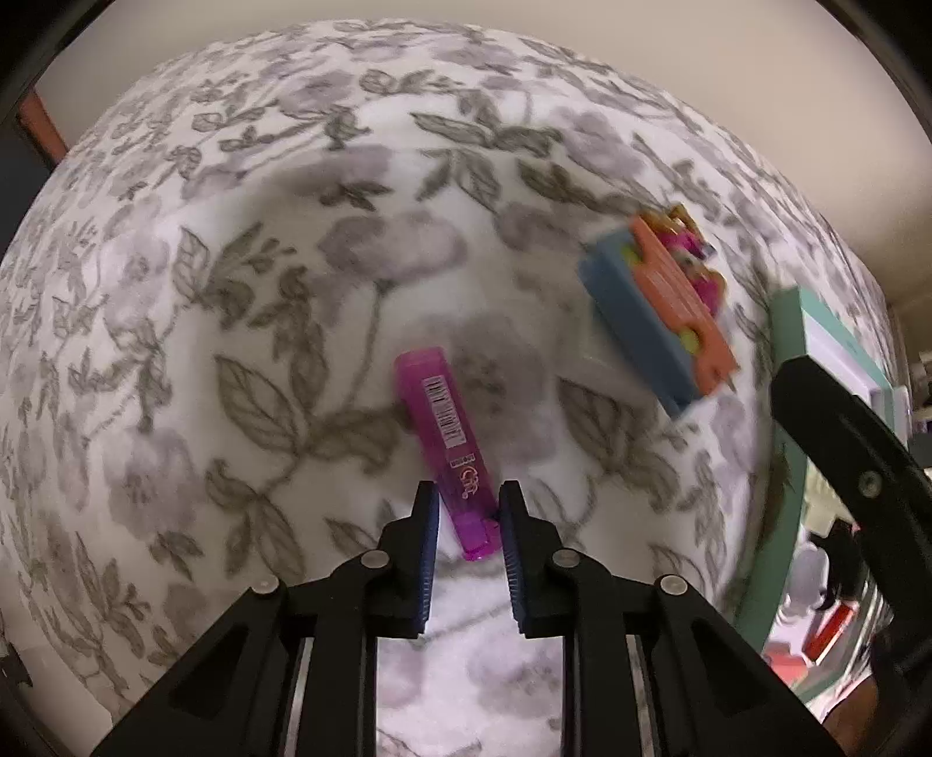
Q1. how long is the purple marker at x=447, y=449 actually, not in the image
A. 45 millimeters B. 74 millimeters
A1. B

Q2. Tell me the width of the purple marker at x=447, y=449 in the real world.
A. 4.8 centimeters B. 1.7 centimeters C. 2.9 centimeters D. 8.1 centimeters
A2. B

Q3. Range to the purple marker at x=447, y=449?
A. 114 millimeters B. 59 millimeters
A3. A

